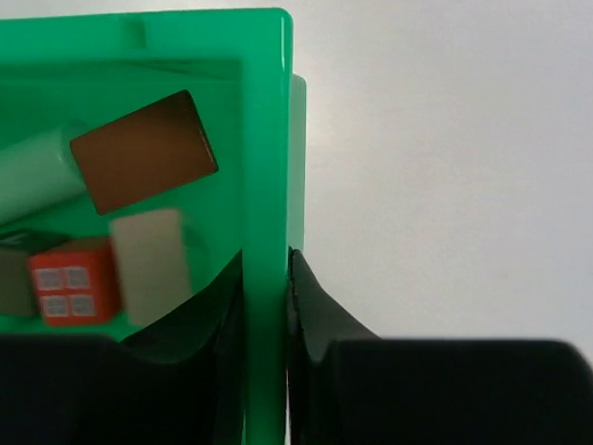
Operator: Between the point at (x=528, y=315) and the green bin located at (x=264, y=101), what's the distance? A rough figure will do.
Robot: The segment joining the point at (x=528, y=315) and the green bin located at (x=264, y=101) has a length of 0.29 m.
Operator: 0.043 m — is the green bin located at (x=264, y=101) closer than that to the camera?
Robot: no
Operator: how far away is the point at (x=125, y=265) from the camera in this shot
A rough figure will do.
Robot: In camera coordinates, the point at (x=125, y=265) has a depth of 0.18 m.
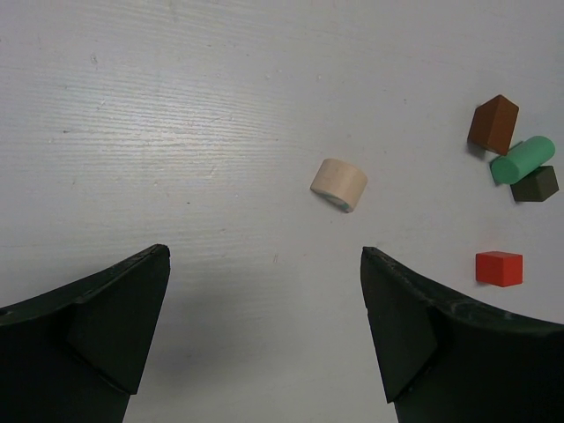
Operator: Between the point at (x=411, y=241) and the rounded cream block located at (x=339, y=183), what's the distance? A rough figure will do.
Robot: The segment joining the point at (x=411, y=241) and the rounded cream block located at (x=339, y=183) has a length of 0.11 m.
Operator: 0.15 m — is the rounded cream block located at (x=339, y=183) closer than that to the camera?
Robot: no
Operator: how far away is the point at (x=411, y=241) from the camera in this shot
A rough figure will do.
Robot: In camera coordinates, the point at (x=411, y=241) has a depth of 0.33 m.
